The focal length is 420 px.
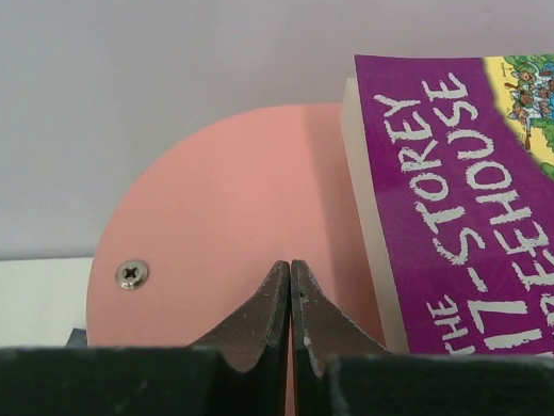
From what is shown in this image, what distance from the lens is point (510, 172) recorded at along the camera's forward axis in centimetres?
14.3

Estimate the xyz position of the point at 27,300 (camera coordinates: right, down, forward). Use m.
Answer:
(-0.315, 0.117, 0.540)

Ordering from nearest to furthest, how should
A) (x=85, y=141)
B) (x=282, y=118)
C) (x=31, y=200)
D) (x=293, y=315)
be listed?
1. (x=293, y=315)
2. (x=282, y=118)
3. (x=85, y=141)
4. (x=31, y=200)

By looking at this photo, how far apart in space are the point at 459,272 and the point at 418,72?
0.08 m

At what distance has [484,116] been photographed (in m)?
0.15

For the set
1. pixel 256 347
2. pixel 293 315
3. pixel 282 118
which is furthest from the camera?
pixel 282 118

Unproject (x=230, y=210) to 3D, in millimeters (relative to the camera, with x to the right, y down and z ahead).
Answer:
(-20, 1, 183)

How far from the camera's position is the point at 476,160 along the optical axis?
0.14 metres

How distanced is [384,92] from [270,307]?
0.10 metres

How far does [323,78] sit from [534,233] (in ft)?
0.77

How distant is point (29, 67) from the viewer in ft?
1.03

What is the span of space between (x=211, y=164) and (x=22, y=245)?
473 millimetres

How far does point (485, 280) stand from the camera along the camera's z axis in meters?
0.12

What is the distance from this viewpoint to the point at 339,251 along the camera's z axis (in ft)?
0.56

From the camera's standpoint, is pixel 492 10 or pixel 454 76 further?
pixel 492 10

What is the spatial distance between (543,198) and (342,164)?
8.4cm

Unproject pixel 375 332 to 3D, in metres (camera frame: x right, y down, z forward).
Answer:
(0.037, 0.046, 0.153)

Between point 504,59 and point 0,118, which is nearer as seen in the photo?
point 504,59

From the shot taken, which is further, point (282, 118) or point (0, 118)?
point (0, 118)

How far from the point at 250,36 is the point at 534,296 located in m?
0.25

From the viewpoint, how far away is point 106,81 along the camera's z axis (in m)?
0.33

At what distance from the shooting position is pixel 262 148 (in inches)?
7.86

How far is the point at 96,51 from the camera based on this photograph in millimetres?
304
